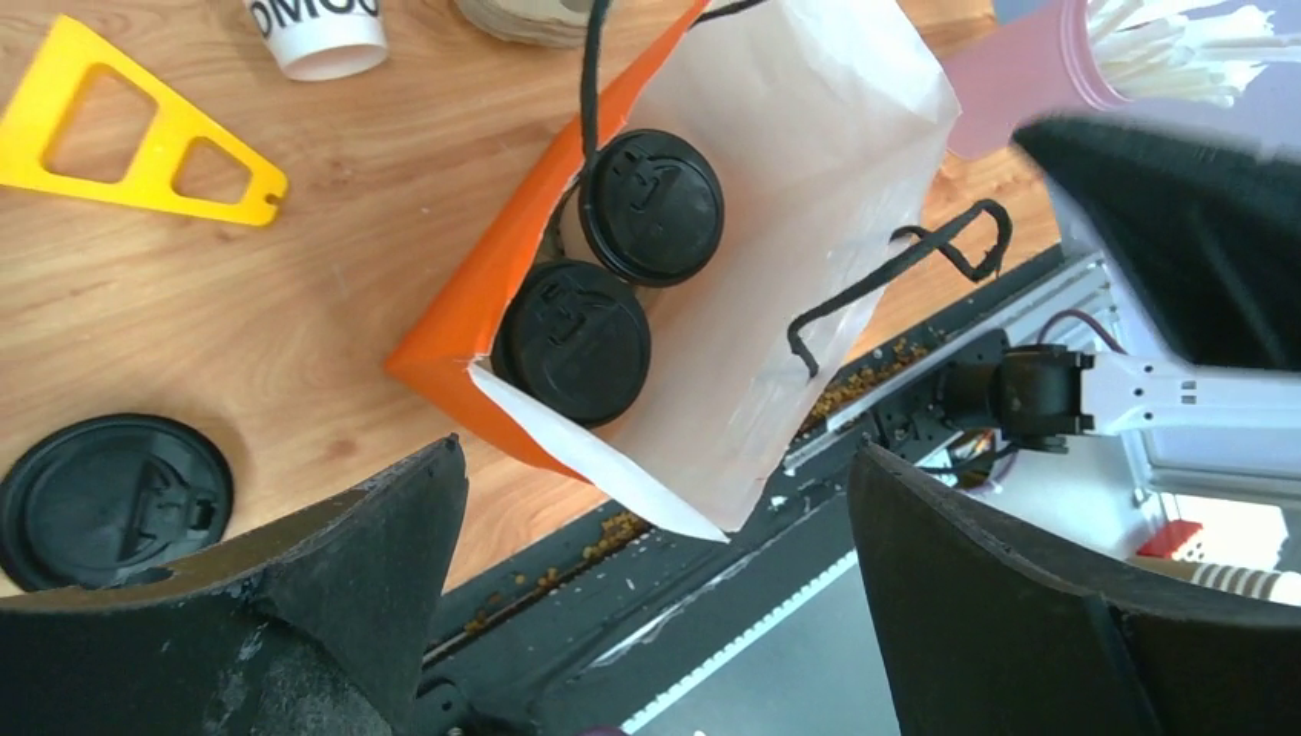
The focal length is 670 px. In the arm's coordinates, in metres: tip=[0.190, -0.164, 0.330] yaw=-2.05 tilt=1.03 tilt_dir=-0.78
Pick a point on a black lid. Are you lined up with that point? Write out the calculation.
Black lid: at (120, 489)
Where the gripper would land, going straight down: (566, 443)
Gap right in the picture: about -0.160 m
Gap up in the picture: about -0.029 m
Picture right, in the arm's axes = (cos(yaw), sin(yaw)) = (cos(-2.05), sin(-2.05)) = (-0.461, -0.887)
Picture up, in the arm's axes = (-sin(yaw), cos(yaw)) = (0.887, -0.461)
Move = gap right * picture right + gap up * picture up = -0.160 * (-0.461, -0.887) + (-0.029) * (0.887, -0.461) = (0.048, 0.155) m
Goal = tip + move = (0.190, -0.164) + (0.048, 0.155) = (0.238, -0.009) m
Length of the move = sqrt(0.048^2 + 0.155^2) = 0.162 m
Lined up (within 0.02 m)? 0.162 >= 0.02, so no
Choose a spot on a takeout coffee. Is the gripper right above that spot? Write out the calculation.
Takeout coffee: at (571, 348)
Where the gripper would land, going straight down: (566, 443)
Gap right in the picture: about 0.040 m
Gap up in the picture: about 0.044 m
Picture right, in the arm's axes = (cos(yaw), sin(yaw)) = (cos(-2.05), sin(-2.05)) = (-0.461, -0.887)
Picture up, in the arm's axes = (-sin(yaw), cos(yaw)) = (0.887, -0.461)
Move = gap right * picture right + gap up * picture up = 0.040 * (-0.461, -0.887) + 0.044 * (0.887, -0.461) = (0.021, -0.056) m
Goal = tip + move = (0.190, -0.164) + (0.021, -0.056) = (0.211, -0.220) m
Length of the move = sqrt(0.021^2 + (-0.056)^2) = 0.060 m
Lined up (within 0.02 m)? 0.060 >= 0.02, so no
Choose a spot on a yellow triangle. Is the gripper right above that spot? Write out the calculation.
Yellow triangle: at (74, 52)
Where the gripper would land, going straight down: (566, 443)
Gap right in the picture: about -0.196 m
Gap up in the picture: about 0.197 m
Picture right, in the arm's axes = (cos(yaw), sin(yaw)) = (cos(-2.05), sin(-2.05)) = (-0.461, -0.887)
Picture up, in the arm's axes = (-sin(yaw), cos(yaw)) = (0.887, -0.461)
Move = gap right * picture right + gap up * picture up = -0.196 * (-0.461, -0.887) + 0.197 * (0.887, -0.461) = (0.265, 0.083) m
Goal = tip + move = (0.190, -0.164) + (0.265, 0.083) = (0.455, -0.081) m
Length of the move = sqrt(0.265^2 + 0.083^2) = 0.278 m
Lined up (within 0.02 m)? 0.278 >= 0.02, so no
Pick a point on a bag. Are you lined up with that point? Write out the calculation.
Bag: at (801, 88)
Where the gripper would land, going straight down: (566, 443)
Gap right in the picture: about 0.131 m
Gap up in the picture: about 0.169 m
Picture right, in the arm's axes = (cos(yaw), sin(yaw)) = (cos(-2.05), sin(-2.05)) = (-0.461, -0.887)
Picture up, in the arm's axes = (-sin(yaw), cos(yaw)) = (0.887, -0.461)
Move = gap right * picture right + gap up * picture up = 0.131 * (-0.461, -0.887) + 0.169 * (0.887, -0.461) = (0.090, -0.194) m
Goal = tip + move = (0.190, -0.164) + (0.090, -0.194) = (0.280, -0.358) m
Length of the move = sqrt(0.090^2 + (-0.194)^2) = 0.214 m
Lined up (within 0.02 m)? 0.214 >= 0.02, so no
